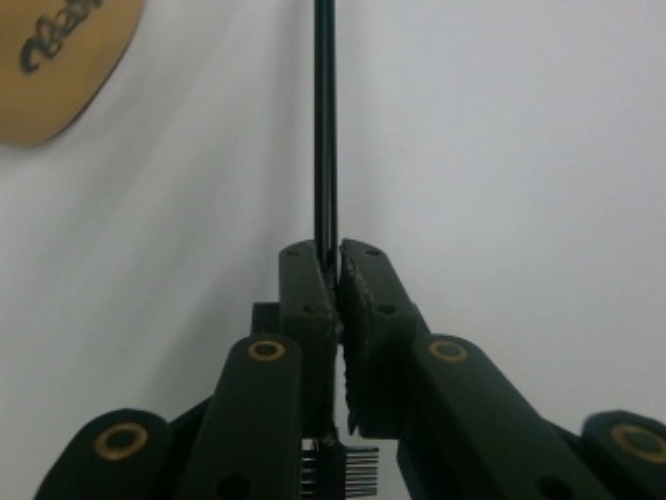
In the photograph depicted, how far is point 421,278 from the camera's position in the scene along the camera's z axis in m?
0.140

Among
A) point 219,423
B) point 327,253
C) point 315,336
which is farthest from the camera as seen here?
point 327,253

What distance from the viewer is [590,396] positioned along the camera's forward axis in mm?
137

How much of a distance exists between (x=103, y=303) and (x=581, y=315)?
14.6cm

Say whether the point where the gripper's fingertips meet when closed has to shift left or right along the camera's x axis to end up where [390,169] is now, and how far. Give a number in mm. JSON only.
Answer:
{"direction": "right", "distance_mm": 19}

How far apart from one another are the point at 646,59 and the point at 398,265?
0.101 meters

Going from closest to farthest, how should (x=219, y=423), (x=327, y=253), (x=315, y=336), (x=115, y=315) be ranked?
1. (x=219, y=423)
2. (x=315, y=336)
3. (x=327, y=253)
4. (x=115, y=315)

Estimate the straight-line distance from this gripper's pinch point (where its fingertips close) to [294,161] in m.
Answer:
0.048

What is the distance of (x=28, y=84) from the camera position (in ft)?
0.376

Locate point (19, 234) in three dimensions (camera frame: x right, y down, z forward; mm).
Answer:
(-103, -5, 138)

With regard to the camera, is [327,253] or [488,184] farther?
[488,184]

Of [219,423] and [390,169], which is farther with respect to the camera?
[390,169]

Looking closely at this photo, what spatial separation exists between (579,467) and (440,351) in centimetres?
2.5

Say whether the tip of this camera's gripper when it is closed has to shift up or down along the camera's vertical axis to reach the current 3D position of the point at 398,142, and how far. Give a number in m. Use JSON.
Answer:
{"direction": "up", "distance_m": 0.041}

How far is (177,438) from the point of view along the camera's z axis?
0.060 meters

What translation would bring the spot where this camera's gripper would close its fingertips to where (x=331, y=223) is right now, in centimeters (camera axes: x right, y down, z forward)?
(0.1, -1.4, -0.8)

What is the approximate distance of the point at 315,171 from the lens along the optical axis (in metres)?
0.110

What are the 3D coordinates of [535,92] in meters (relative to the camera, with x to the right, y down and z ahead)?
(0.063, -0.049, 0.148)

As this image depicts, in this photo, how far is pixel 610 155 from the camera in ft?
0.480

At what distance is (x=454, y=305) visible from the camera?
0.458 ft

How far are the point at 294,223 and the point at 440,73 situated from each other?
0.067 metres

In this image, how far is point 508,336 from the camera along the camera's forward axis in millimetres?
139

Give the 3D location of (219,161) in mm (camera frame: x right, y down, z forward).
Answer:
(-37, -29, 143)

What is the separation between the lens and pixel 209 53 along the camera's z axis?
0.147m

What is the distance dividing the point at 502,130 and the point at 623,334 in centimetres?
7.0

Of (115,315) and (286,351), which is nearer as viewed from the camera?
(286,351)

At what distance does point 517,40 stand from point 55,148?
0.155 meters
